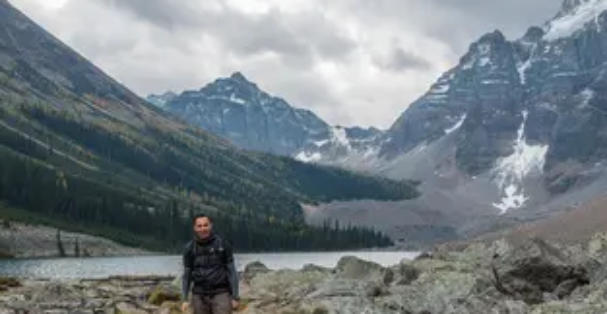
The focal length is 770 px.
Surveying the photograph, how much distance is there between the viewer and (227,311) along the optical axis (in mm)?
15701

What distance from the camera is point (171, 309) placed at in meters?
37.4

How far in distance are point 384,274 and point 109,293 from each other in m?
21.5

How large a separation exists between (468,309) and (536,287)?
10.5m

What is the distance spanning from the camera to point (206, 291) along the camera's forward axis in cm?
1605

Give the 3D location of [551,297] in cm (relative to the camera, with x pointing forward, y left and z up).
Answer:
(2486, -823, -466)

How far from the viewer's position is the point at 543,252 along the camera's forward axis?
26330mm

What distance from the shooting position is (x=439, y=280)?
2931cm

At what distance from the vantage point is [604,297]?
1373cm

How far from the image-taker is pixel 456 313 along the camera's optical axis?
52.9 ft

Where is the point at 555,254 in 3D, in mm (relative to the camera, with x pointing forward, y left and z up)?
(26727, -8970, -3488)

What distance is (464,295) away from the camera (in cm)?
2069

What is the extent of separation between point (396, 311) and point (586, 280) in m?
7.94

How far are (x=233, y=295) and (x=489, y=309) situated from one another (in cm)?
655

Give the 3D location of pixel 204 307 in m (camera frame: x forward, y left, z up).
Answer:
(16.06, 2.04, -3.13)

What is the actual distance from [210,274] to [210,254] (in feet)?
1.33

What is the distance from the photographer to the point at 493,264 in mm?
28478
